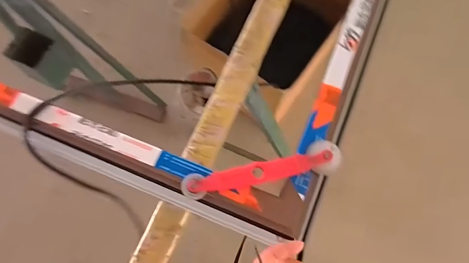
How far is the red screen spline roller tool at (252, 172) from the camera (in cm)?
39.9
